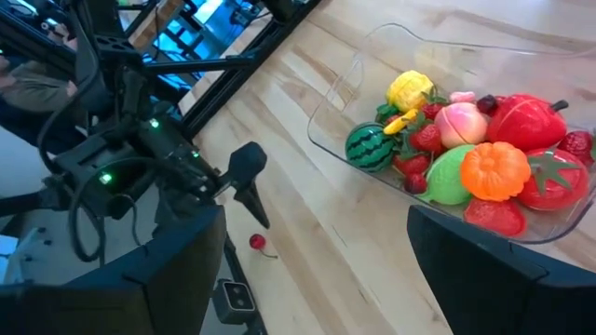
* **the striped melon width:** 5.8 cm
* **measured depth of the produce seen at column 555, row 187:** 24.7 cm
